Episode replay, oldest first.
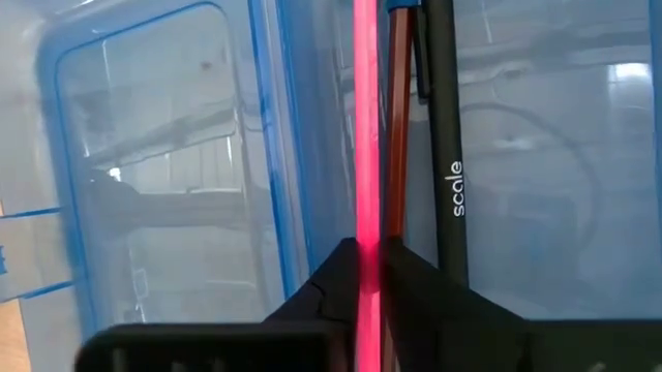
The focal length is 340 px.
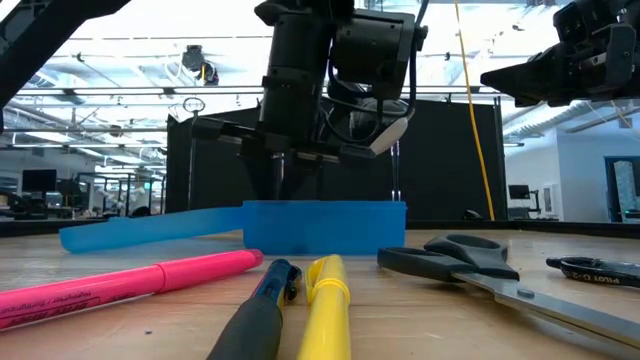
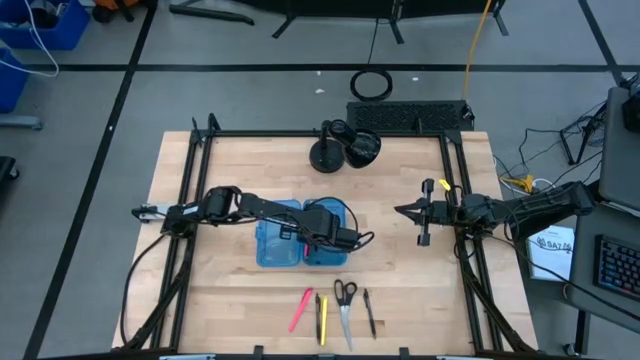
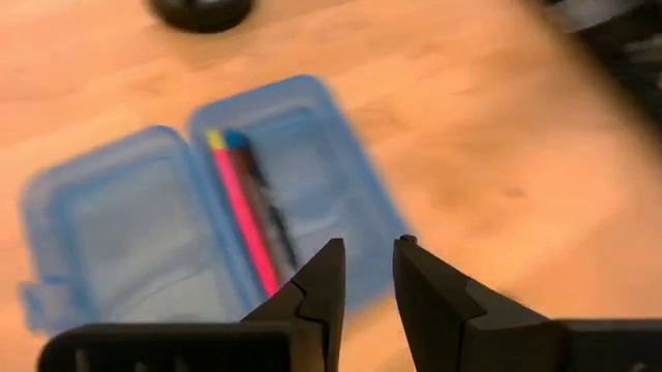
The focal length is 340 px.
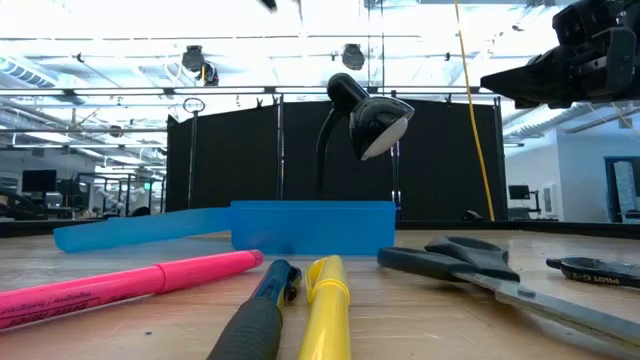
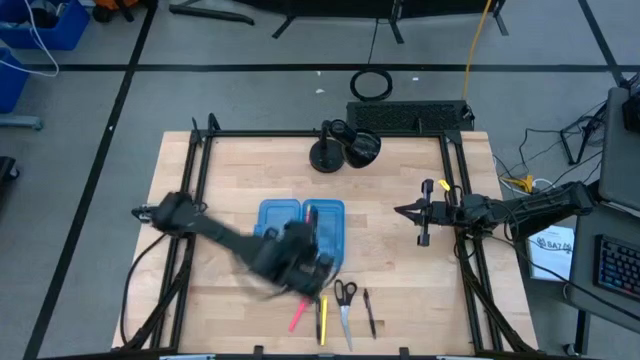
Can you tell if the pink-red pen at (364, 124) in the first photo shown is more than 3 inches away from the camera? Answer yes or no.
yes
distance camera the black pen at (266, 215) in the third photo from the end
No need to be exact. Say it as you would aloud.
twelve inches
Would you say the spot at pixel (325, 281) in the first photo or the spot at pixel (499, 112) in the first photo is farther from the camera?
the spot at pixel (499, 112) in the first photo
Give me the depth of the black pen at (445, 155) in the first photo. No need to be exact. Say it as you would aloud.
five inches
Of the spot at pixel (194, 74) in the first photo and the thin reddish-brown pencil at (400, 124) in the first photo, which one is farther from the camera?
the spot at pixel (194, 74) in the first photo
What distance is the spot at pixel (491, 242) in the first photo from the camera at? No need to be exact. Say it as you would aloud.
five inches
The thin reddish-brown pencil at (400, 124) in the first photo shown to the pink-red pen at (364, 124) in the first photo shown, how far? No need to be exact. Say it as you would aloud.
one inch
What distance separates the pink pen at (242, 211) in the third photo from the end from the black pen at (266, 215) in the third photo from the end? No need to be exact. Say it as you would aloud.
one inch
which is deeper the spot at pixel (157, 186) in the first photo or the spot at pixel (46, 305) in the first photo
the spot at pixel (46, 305) in the first photo
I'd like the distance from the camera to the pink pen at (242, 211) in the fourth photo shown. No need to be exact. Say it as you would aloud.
twelve inches
